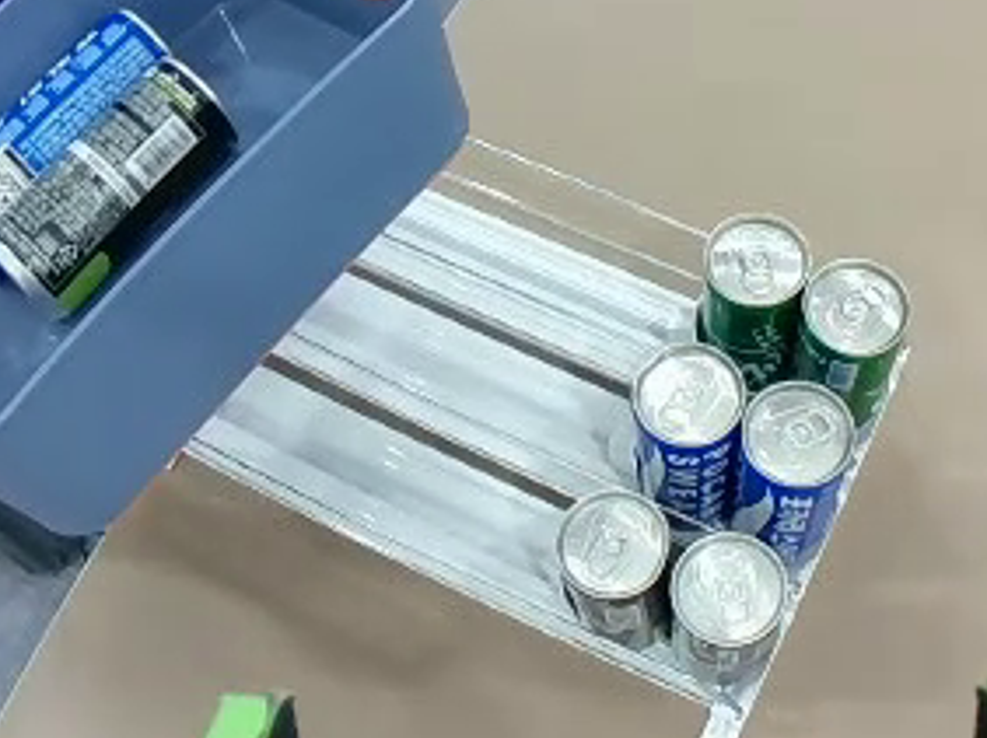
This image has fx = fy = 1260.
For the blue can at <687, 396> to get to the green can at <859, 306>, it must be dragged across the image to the right.
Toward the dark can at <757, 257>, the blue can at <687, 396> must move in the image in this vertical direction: up.
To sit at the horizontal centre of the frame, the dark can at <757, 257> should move left.
